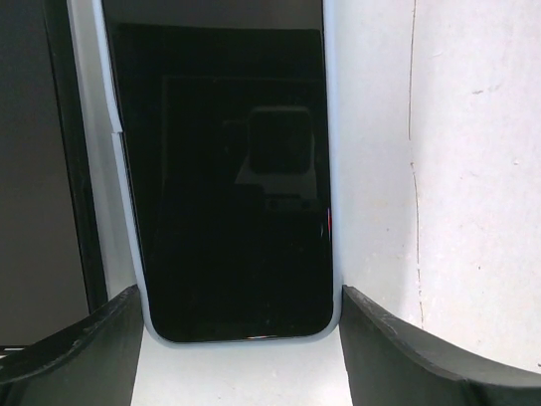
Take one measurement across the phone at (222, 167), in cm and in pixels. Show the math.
Actual span ≈ 6.8 cm
Opposite edges: (127, 174), (329, 161)
Span in pixels = √((329 − 127)² + (174 − 161)²) = 202 px
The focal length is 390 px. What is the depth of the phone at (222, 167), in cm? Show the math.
Distance from the camera = focal length × actual span / span in pixels = 390 × 6.8 / 202 = 13.1 cm
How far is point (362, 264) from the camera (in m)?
0.150
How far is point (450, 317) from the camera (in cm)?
15.4
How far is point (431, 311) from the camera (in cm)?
15.4
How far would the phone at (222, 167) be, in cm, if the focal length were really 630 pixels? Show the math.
Distance from the camera = focal length × actual span / span in pixels = 630 × 6.8 / 202 = 21.2 cm
